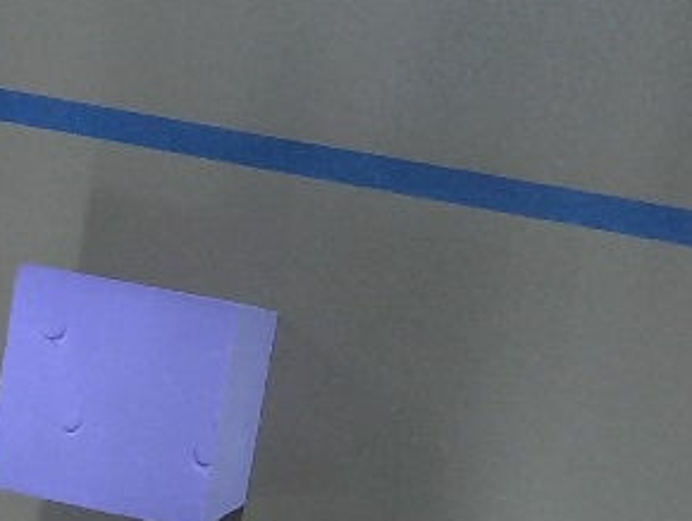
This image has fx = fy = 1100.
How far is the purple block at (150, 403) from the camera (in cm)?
30.9
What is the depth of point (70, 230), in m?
0.347
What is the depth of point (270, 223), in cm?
33.6
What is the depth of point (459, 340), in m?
0.328
